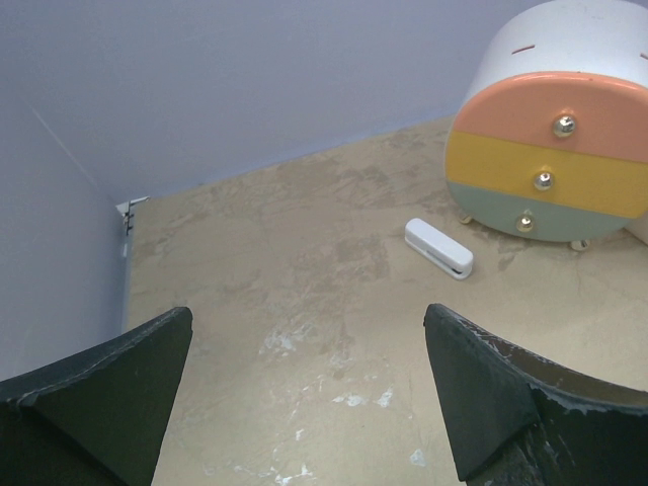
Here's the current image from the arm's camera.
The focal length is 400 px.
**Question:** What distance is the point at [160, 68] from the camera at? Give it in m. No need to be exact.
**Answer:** 0.58 metres.

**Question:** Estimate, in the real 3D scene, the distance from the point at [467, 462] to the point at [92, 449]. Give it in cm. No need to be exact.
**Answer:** 9 centimetres.

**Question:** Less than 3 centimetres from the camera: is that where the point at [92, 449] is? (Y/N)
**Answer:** N.

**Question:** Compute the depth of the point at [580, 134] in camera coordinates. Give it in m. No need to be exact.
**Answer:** 0.39 metres.

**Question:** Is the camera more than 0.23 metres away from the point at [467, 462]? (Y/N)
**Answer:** N.

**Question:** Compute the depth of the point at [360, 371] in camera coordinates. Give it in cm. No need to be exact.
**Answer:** 48 centimetres.

